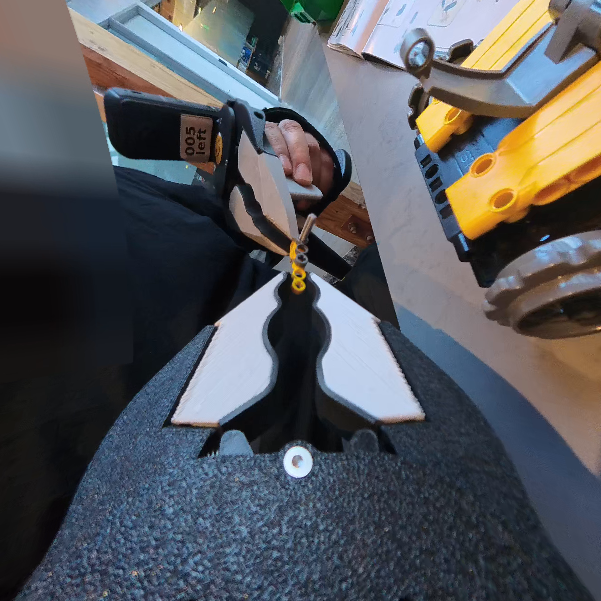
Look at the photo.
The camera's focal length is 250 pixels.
(1) How far into the scene is pixel x=303, y=160, counting from the camera in inches? Number only.
Solution: 7.7
(2) Give the depth of pixel x=575, y=556 relative to the camera. I need it in inches. Number only.
Solution: 2.7
(3) What's the 3D distance pixel x=362, y=268 to pixel x=17, y=463 in inches? Number only.
Solution: 14.1
